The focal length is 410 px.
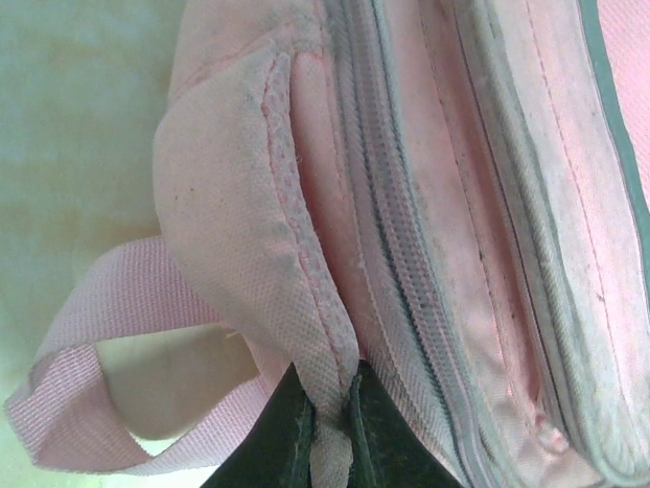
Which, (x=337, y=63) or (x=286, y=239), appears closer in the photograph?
(x=286, y=239)

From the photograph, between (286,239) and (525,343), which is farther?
(525,343)

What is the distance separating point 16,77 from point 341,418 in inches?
4.83

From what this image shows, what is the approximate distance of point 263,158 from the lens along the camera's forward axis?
0.365 feet

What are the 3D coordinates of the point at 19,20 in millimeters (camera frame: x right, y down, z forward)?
(-83, -61, 110)

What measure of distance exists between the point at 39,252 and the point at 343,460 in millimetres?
100

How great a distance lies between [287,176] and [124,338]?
7.1 centimetres

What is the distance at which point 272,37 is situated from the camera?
0.126 meters

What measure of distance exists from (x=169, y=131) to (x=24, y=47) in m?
0.043

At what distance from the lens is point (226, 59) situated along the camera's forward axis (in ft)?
0.400

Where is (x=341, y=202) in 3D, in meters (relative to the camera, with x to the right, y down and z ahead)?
(0.005, -0.013, 0.128)

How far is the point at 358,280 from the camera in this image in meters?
0.123

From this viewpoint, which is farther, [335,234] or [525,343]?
[525,343]

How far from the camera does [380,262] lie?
0.126 m

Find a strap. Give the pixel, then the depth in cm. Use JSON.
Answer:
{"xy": [115, 298], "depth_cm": 12.1}

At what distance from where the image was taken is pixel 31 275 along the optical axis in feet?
0.375

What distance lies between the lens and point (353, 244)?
0.412ft

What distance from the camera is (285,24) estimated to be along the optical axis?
0.417 ft
